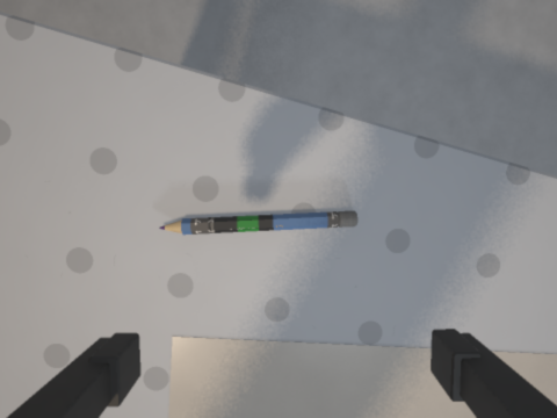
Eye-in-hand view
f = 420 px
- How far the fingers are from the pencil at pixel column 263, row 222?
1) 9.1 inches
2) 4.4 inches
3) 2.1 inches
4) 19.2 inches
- 2
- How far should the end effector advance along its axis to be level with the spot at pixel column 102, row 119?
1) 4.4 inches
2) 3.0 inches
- 1
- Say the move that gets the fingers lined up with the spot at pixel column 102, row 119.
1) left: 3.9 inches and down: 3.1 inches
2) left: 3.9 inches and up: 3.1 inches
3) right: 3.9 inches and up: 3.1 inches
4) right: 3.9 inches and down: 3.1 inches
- 2
